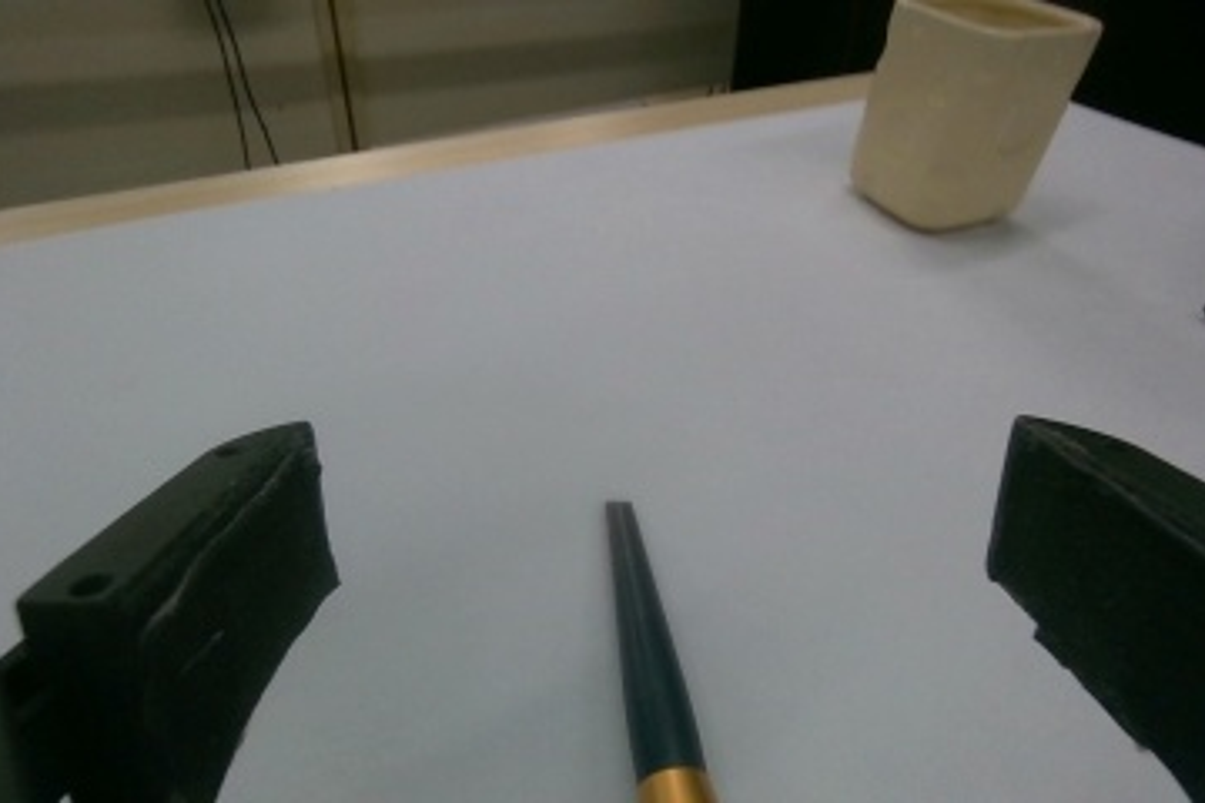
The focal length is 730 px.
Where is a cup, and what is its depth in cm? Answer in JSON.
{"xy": [982, 65], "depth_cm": 35.3}
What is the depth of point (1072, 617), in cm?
8.1
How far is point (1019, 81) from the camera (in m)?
0.357
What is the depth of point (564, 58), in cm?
157.8
